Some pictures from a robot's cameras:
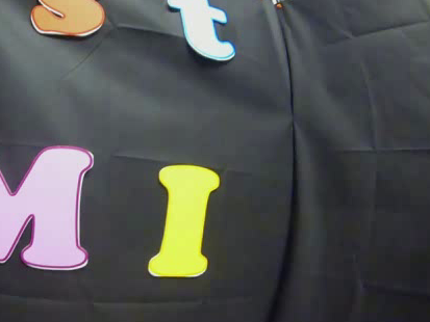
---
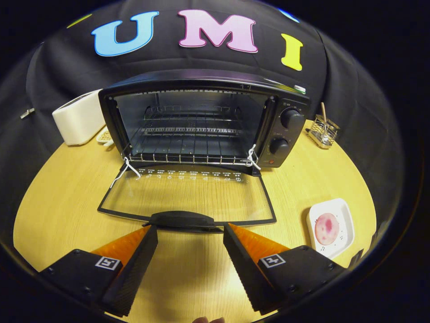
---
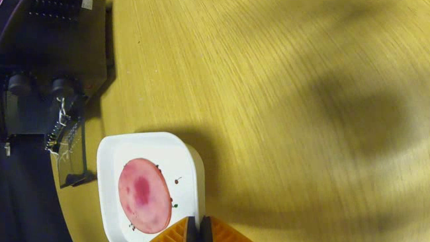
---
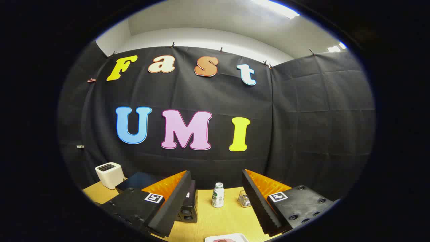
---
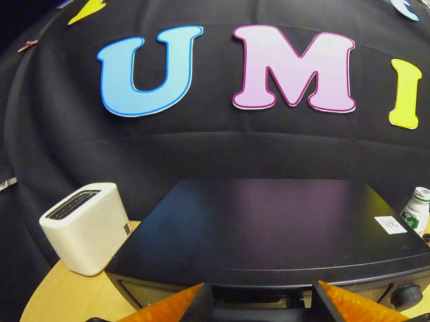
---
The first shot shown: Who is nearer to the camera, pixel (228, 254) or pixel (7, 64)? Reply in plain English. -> I'd say pixel (7, 64).
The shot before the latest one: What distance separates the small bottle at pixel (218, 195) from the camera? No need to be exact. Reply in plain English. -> 42 cm, roughly.
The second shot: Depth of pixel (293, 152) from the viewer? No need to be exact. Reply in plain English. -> 39 cm.
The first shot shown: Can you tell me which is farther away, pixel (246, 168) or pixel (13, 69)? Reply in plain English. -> Pixel (246, 168) is further away.
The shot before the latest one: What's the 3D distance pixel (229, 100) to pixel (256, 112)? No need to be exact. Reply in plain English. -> I get 28 cm.
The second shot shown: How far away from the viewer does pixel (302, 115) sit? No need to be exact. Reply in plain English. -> Estimated at 20 cm.
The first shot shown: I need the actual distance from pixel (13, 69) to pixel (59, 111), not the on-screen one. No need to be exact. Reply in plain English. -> I'd say 14 cm.
